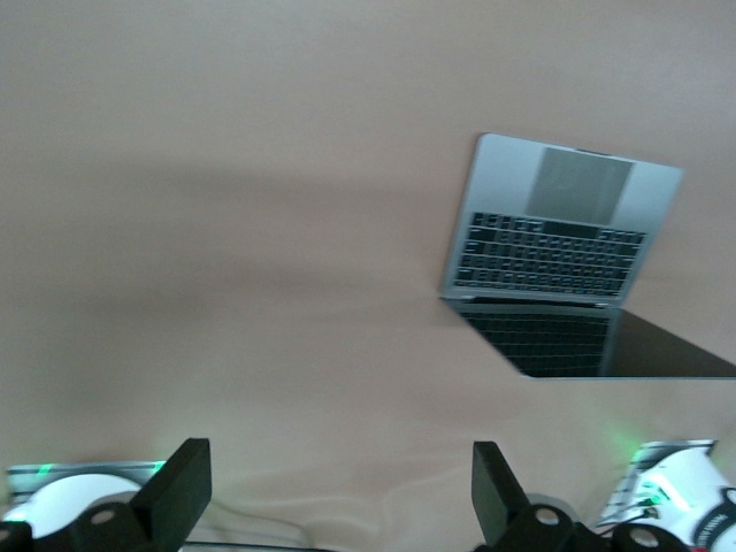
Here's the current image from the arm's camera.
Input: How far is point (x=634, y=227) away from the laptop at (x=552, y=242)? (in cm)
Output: around 12.7cm
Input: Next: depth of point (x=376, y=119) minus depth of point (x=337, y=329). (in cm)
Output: around -10.2cm
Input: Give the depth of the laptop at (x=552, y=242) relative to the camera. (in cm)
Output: around 58.8cm
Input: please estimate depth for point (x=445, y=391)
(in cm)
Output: around 66.3cm
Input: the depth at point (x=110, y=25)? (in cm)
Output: around 38.4cm
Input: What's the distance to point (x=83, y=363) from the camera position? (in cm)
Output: around 51.2cm
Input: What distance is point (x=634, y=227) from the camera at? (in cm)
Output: around 61.0cm
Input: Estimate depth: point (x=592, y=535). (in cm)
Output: around 10.6cm
